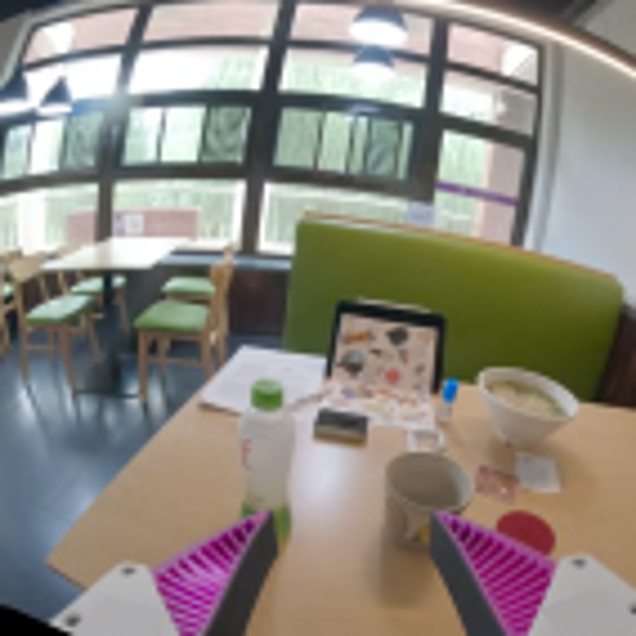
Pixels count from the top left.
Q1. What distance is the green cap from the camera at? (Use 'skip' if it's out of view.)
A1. 14.1 inches

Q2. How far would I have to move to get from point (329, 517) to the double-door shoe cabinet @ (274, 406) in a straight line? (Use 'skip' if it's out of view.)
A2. skip

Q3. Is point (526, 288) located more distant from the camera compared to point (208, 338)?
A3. No

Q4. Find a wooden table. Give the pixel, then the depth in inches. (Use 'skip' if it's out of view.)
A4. (329, 539), 16.1 inches

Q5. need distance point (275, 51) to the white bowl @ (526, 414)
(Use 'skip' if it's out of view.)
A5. 133.5 inches

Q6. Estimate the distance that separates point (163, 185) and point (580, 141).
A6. 132.0 inches

